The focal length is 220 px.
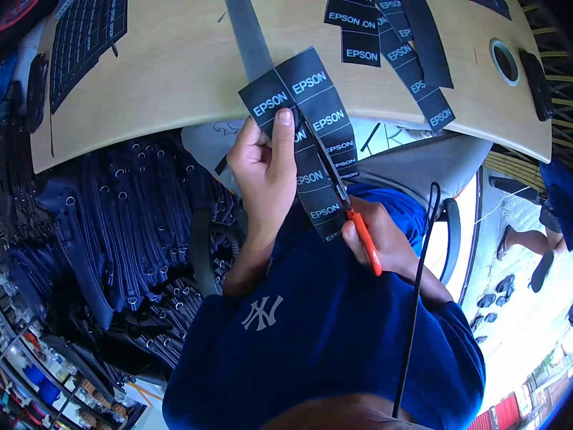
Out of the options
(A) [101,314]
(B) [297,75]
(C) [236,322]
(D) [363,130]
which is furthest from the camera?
(D) [363,130]

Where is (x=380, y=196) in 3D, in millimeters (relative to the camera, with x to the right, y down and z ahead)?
(189, -38, 416)

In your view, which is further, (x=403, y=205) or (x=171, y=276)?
(x=171, y=276)

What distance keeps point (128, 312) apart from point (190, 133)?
1.714 feet

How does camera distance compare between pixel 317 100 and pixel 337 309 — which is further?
pixel 337 309

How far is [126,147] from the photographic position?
49.5cm

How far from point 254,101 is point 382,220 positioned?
7.26 inches

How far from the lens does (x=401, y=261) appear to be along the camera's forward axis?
0.783ft

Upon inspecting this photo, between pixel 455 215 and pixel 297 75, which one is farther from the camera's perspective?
pixel 455 215

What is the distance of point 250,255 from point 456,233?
18.30 inches

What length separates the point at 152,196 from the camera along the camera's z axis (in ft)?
1.840

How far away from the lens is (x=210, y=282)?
46.7cm

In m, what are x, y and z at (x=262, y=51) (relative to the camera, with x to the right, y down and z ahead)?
(-0.022, -0.167, 0.179)

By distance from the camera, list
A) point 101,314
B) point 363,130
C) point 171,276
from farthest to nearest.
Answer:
point 363,130
point 171,276
point 101,314

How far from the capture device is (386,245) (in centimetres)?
23.4

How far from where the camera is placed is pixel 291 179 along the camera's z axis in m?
0.199

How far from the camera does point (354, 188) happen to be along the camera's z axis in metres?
0.441

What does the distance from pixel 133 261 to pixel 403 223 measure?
25.57 inches

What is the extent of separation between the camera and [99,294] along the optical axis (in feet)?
1.194

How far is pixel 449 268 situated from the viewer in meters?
0.413

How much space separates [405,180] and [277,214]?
1.150 ft

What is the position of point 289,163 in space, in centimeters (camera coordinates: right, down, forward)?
(0.3, -4.6, 19.2)

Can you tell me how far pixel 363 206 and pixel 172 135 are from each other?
0.683m
